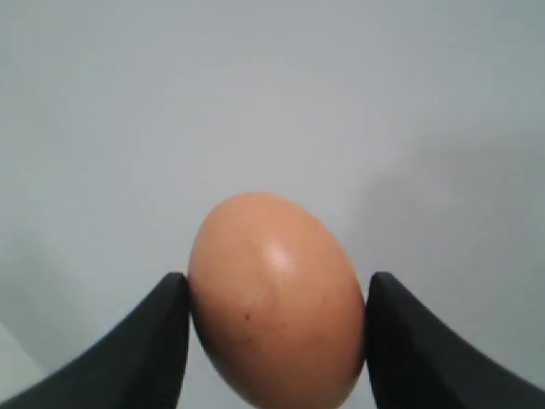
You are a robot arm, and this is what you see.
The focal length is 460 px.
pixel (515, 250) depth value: 11 in
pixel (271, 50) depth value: 12 in
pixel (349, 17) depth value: 12 in
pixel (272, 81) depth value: 12 in
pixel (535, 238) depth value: 11 in
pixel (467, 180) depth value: 11 in
